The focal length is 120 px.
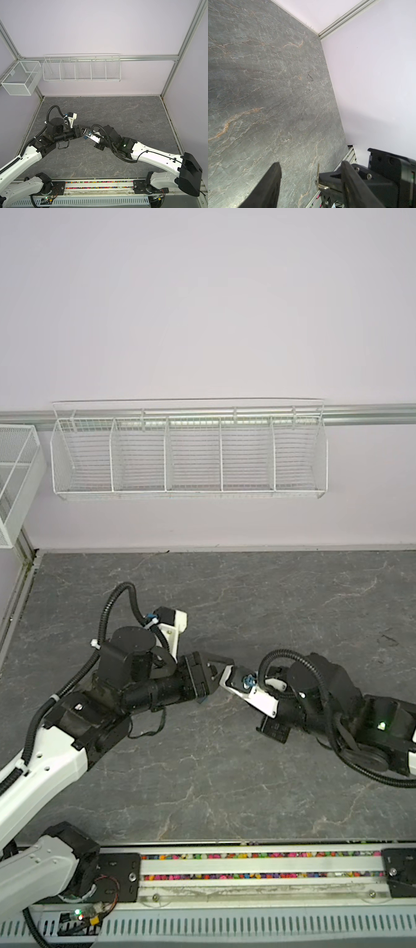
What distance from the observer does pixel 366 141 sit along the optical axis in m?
0.71

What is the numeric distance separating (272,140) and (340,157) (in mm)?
406

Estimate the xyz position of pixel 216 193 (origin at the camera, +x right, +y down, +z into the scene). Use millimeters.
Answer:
(-175, 153, 210)

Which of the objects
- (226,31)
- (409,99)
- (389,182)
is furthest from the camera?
(409,99)

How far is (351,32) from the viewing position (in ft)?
2.32

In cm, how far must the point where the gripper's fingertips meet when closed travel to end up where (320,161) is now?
41.6

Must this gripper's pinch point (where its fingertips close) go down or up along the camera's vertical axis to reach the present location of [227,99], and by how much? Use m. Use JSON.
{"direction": "up", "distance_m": 0.058}

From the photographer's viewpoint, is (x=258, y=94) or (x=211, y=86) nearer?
(x=211, y=86)

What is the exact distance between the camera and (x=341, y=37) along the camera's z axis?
2.423 feet

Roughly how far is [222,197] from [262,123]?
6.02 inches

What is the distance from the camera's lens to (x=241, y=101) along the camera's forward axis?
11.09 inches

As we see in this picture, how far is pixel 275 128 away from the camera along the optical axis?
1.120ft

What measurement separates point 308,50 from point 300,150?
1.505ft

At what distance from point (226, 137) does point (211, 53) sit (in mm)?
178

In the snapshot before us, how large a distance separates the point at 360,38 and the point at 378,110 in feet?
1.31

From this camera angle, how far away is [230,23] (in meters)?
0.30

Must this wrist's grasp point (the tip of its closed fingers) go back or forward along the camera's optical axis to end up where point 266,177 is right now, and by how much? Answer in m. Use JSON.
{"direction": "back", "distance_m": 0.020}

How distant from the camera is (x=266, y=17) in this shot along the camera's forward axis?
16.33 inches

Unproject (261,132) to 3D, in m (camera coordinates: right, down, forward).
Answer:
(-0.133, 0.071, 0.303)

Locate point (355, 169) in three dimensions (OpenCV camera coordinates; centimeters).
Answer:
(6.1, 8.4, 16.5)

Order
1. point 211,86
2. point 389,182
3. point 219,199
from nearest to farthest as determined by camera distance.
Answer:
point 389,182 < point 219,199 < point 211,86

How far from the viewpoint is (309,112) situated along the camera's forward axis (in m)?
0.49

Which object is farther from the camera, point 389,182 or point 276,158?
point 276,158

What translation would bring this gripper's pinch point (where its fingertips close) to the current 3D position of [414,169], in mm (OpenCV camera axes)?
(115, 17, 37)

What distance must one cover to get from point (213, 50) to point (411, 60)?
30.77 inches

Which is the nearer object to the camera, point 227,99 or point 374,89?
point 227,99

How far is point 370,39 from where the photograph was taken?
660mm
